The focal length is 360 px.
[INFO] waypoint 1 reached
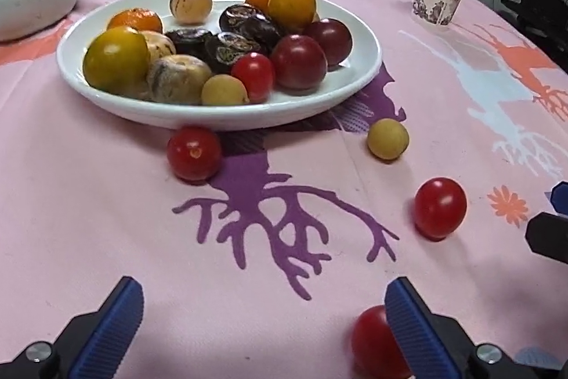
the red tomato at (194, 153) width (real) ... 29mm.
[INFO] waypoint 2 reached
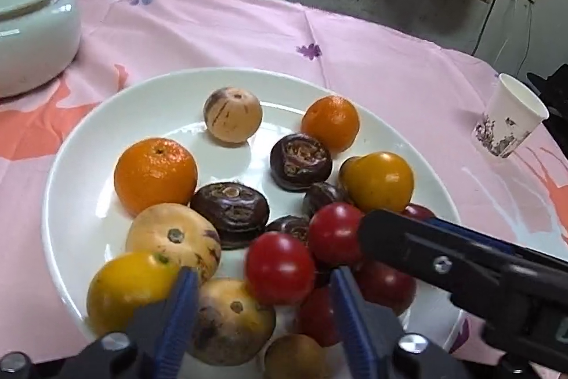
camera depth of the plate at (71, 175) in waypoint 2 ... 177mm.
